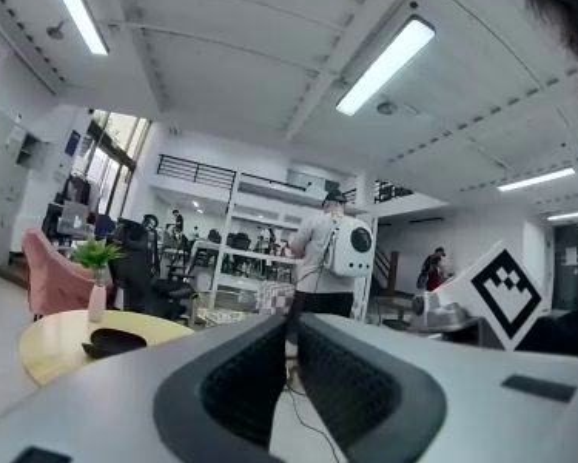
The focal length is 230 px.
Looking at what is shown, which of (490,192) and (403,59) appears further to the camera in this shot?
(490,192)

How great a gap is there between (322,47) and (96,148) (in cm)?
557.7

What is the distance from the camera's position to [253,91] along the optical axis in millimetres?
2499

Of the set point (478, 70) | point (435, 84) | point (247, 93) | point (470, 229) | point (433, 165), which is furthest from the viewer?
point (470, 229)

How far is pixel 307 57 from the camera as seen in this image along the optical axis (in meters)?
1.86

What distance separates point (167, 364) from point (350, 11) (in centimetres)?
215.7

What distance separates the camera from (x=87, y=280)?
1351 mm

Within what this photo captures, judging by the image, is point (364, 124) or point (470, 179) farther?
point (470, 179)

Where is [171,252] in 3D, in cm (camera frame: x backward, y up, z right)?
(-413.3, -42.8, -220.0)

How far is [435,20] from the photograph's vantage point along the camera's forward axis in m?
1.17

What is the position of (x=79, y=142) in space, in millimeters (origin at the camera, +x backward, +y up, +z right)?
(-3392, 1618, -4108)

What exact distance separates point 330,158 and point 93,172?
5.50m

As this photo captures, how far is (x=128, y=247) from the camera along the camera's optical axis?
1387mm

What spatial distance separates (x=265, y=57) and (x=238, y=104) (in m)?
0.99

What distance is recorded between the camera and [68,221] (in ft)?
9.89

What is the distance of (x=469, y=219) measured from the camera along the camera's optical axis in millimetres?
4719

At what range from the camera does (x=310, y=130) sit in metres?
3.20
